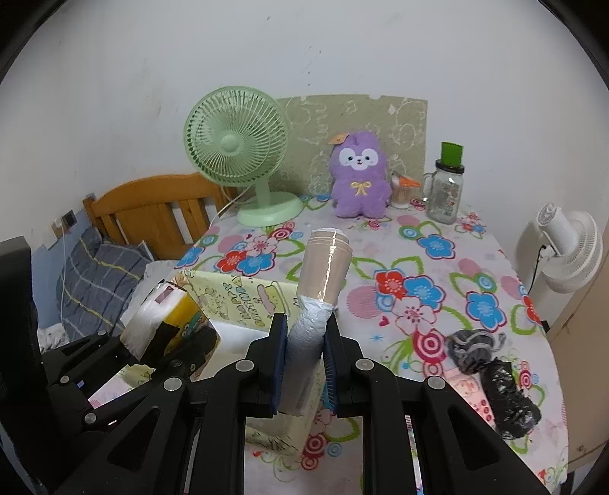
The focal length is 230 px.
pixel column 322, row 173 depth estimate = 62.1 cm
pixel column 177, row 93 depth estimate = 50.6 cm
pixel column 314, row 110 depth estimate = 51.3 cm
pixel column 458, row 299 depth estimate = 30.4 cm
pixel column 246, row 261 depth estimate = 43.9 cm
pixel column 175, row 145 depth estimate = 61.8 cm
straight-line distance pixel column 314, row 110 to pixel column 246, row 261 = 41.8 cm
